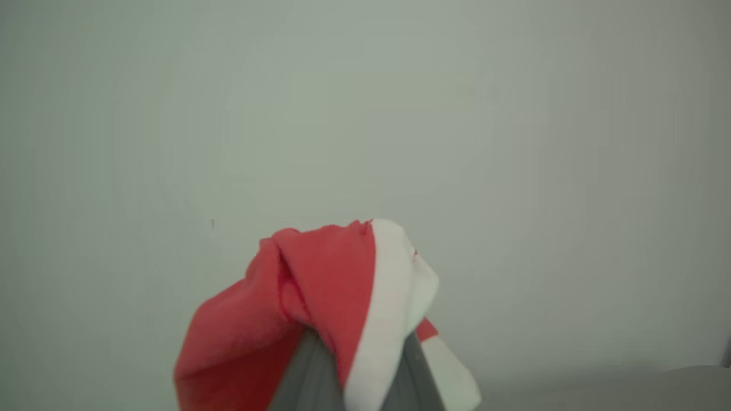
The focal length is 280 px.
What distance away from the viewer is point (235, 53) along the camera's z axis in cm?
37.5

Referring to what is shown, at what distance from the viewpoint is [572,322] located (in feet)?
1.834

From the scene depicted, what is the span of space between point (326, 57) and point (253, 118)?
5.36 inches

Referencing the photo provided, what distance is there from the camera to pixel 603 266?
1.764ft

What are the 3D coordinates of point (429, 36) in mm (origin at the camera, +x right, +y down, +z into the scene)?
(99, -282, 399)

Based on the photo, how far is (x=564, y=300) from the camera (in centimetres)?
54.4

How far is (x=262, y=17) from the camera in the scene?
1.214 ft

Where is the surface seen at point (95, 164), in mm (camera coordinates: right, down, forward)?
(-377, -90, 379)

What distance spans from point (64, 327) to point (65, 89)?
35.8 centimetres

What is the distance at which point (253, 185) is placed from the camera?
1.358ft

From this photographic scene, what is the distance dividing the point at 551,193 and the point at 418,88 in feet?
0.968

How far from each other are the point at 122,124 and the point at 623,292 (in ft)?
3.120

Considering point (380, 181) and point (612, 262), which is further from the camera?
point (612, 262)

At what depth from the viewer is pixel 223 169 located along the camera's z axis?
1.324ft

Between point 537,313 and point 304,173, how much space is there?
0.521 m

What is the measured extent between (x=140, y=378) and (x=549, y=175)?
0.771 metres

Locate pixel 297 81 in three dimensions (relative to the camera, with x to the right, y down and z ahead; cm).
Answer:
(-9.2, -20.9, 39.2)

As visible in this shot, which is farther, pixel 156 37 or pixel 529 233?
pixel 529 233

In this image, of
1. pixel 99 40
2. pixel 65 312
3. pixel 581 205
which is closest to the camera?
pixel 99 40

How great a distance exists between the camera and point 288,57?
38.5cm

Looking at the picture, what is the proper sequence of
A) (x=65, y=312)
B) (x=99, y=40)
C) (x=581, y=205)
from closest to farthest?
(x=99, y=40)
(x=65, y=312)
(x=581, y=205)

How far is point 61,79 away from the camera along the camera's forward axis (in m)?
0.352

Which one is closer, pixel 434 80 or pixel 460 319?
pixel 434 80
